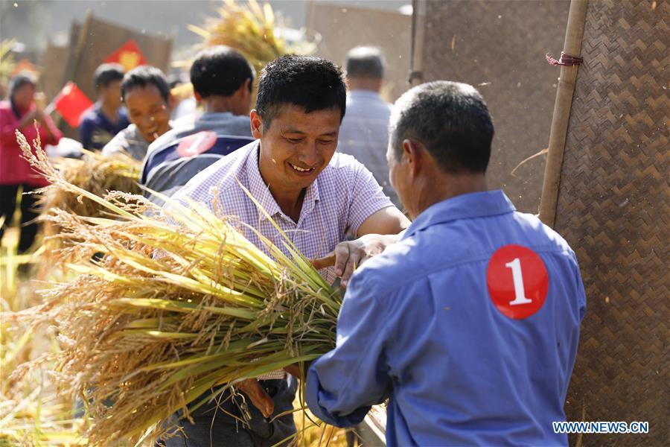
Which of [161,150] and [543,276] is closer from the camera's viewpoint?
[543,276]

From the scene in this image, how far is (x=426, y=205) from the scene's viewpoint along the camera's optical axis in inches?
72.4

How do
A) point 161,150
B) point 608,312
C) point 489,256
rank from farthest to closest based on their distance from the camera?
point 161,150, point 608,312, point 489,256

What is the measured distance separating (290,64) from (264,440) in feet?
4.38

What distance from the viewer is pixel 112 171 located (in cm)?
419

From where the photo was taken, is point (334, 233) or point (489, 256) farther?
point (334, 233)

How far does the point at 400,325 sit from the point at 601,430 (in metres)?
1.34

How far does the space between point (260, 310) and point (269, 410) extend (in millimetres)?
455

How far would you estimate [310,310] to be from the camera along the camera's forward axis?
2.13m

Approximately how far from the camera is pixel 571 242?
2.67 m

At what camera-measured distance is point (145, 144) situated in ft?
14.6

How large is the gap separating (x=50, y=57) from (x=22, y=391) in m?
7.54

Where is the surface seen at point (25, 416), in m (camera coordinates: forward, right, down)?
(4.36, -1.80, 1.12)

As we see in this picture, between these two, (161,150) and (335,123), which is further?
(161,150)

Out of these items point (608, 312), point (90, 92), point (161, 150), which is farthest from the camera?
point (90, 92)

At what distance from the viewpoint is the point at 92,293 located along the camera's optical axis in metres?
1.97

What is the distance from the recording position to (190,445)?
258 cm

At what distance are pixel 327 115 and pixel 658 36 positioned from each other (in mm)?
1111

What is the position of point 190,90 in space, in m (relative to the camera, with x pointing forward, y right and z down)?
(6.76, -1.30, -1.20)

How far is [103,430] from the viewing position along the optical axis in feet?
6.50

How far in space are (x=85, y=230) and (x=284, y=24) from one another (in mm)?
5144

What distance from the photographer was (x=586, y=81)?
8.52 ft

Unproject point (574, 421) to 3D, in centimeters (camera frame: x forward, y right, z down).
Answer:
(270, 86, 71)
